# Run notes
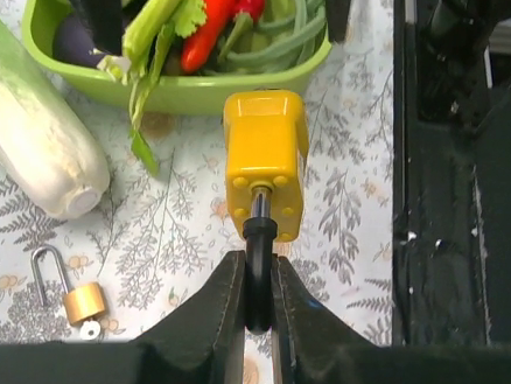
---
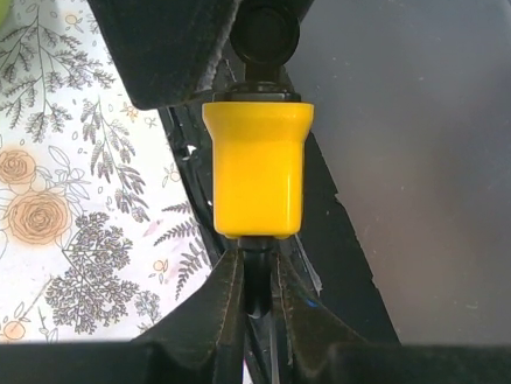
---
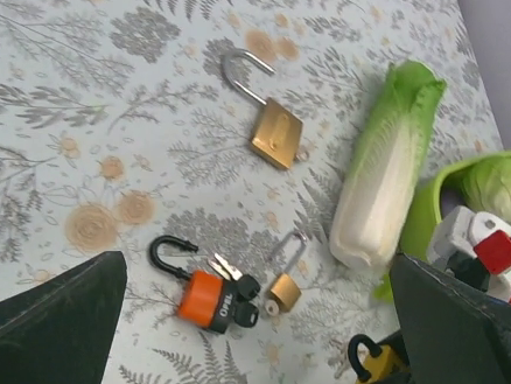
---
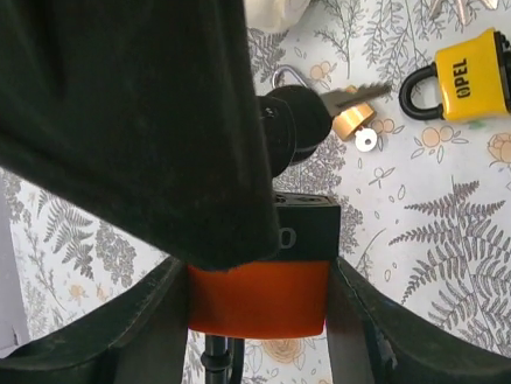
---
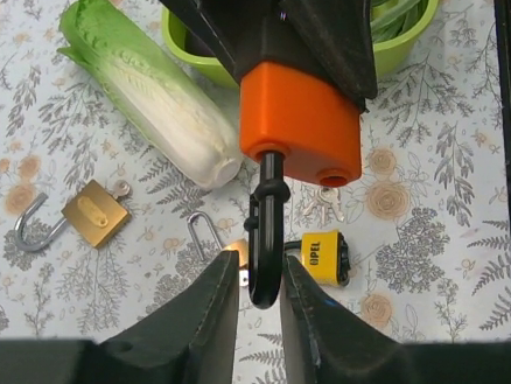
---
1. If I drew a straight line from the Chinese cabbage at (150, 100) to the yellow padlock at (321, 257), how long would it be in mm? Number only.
225
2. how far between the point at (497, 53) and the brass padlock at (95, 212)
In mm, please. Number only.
454
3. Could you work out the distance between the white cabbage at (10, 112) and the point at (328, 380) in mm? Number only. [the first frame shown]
394
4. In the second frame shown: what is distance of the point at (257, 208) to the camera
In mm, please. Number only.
114
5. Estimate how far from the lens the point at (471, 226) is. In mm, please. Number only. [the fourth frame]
288
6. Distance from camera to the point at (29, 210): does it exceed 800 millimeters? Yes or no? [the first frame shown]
no
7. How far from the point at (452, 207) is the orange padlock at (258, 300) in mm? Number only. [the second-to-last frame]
211
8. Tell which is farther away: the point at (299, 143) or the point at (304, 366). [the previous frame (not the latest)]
point at (304, 366)
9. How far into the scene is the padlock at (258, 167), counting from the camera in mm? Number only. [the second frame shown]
113
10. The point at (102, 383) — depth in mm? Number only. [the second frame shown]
32
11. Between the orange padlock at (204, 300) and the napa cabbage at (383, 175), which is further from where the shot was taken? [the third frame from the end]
napa cabbage
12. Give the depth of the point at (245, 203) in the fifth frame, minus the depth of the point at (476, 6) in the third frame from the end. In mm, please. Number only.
-390
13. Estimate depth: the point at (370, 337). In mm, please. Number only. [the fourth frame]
83
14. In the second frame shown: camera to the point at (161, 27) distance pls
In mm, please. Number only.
83
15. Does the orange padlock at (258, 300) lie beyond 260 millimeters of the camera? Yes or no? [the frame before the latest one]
no
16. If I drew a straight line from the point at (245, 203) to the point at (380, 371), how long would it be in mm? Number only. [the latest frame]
434
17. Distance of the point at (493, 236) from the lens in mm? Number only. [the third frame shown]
255
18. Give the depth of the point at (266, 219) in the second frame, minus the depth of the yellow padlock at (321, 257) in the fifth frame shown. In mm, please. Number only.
-286
